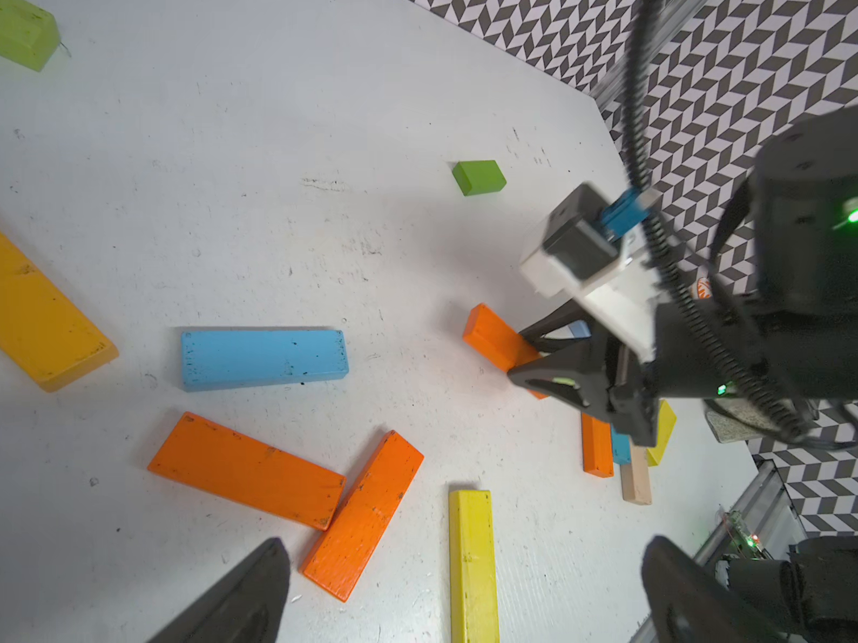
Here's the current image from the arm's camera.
* **farthest of the green block at pixel column 478, row 176 and the orange block at pixel column 338, row 558:** the green block
* **the orange block at pixel column 338, row 558 physical width:** 30 mm
* **Euclidean distance the orange block at pixel column 338, row 558 to the yellow block at pixel column 71, row 349:** 162 mm
* **distance camera to the yellow block at pixel column 71, row 349:** 168 mm
* **the long blue block at pixel column 226, row 358 z distance from camera:** 204 mm
